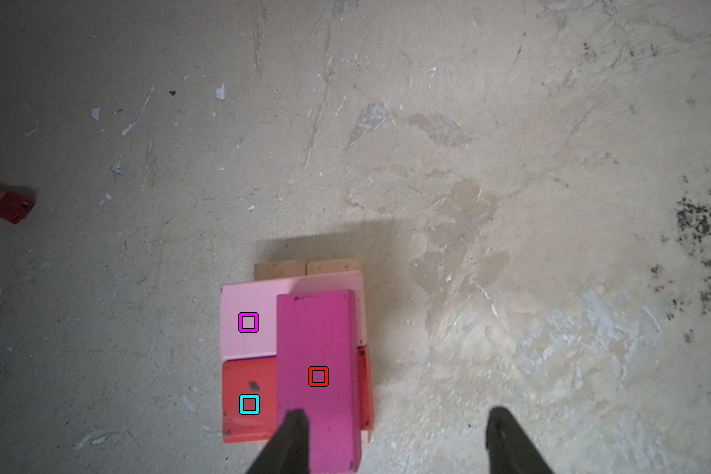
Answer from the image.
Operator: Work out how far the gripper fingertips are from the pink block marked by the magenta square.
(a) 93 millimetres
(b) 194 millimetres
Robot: (a)
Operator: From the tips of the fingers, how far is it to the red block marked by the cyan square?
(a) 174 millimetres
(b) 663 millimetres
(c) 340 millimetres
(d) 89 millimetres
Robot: (d)
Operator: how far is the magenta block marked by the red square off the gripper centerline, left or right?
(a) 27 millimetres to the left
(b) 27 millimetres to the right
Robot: (a)
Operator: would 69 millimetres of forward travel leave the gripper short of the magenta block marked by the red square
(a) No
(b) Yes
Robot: (a)
